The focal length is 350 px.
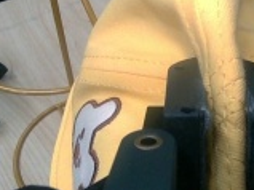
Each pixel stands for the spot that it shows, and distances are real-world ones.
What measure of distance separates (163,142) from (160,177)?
0.01 m

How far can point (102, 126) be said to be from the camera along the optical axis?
139 mm

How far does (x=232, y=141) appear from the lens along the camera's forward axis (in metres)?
0.08

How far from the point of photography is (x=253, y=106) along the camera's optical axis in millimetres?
78

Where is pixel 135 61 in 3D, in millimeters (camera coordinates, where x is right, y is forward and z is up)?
(4, 135, 13)

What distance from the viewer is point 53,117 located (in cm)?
45.9

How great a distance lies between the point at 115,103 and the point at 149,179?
0.08 m

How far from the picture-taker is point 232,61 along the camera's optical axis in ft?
0.29

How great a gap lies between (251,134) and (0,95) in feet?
1.50

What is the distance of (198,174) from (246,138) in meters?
0.01

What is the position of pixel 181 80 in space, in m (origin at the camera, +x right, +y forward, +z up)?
(0.015, 0.093, 0.004)

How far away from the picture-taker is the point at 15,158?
418 mm

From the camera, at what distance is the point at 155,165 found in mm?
65

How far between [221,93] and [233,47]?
13mm

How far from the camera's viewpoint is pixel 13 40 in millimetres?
569

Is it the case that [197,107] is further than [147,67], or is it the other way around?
[147,67]

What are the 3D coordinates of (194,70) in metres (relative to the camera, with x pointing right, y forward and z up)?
(0.019, 0.098, 0.007)

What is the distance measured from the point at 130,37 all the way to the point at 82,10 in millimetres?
499

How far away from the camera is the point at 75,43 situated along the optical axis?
553mm
